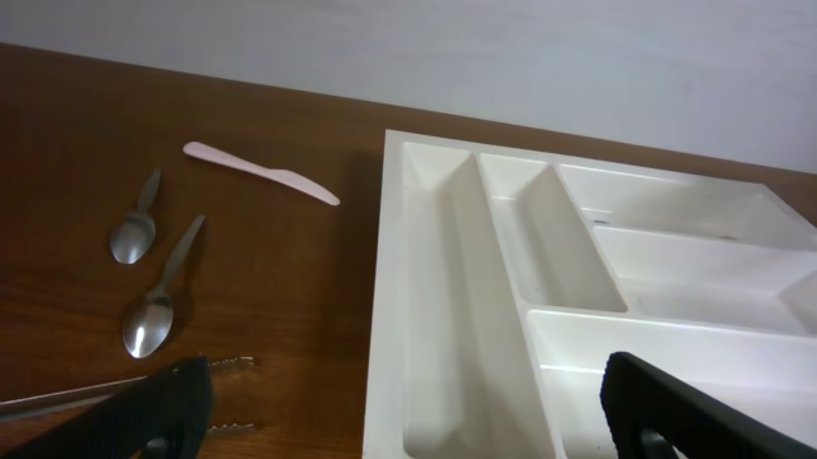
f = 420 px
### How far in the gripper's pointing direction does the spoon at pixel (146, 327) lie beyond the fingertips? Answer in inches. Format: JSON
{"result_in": 5.1}

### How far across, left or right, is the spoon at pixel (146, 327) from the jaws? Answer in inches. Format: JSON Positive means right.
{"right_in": -6.3}

